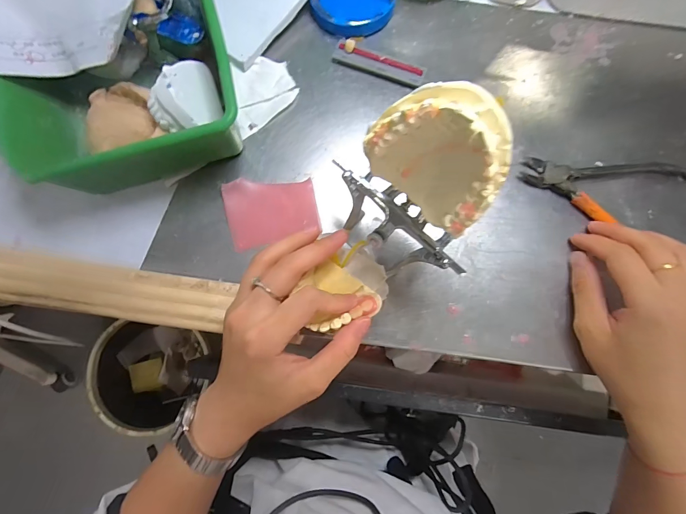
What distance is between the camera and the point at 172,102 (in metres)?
0.246

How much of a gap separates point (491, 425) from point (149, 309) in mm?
1156

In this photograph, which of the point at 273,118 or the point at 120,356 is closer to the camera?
the point at 273,118

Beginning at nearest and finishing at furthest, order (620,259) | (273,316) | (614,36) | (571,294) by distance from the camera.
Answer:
(273,316)
(620,259)
(571,294)
(614,36)

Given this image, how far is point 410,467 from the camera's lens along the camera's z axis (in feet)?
1.326

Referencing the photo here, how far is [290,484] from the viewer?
346 mm

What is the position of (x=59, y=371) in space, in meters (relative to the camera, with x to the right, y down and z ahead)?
(-0.839, 0.338, 1.020)

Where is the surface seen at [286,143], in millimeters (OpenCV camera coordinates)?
(-50, -99, 300)

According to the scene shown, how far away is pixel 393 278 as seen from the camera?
28.3 centimetres

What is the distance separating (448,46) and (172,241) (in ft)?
0.982

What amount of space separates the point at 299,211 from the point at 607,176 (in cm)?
26.8

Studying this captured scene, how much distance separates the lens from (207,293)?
272 millimetres

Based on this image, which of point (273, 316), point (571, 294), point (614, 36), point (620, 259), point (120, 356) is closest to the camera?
point (273, 316)

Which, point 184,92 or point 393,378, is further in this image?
point 393,378

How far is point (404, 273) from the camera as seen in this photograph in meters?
0.283

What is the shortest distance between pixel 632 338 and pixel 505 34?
0.917ft

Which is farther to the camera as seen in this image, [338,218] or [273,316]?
[338,218]

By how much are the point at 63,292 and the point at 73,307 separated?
1.4cm

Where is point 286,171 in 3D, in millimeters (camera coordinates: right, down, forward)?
(-48, -73, 296)

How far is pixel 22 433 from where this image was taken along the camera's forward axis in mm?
1154

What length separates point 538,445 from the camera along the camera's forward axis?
1014 mm

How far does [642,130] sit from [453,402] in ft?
1.006

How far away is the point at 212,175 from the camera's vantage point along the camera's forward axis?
294 mm
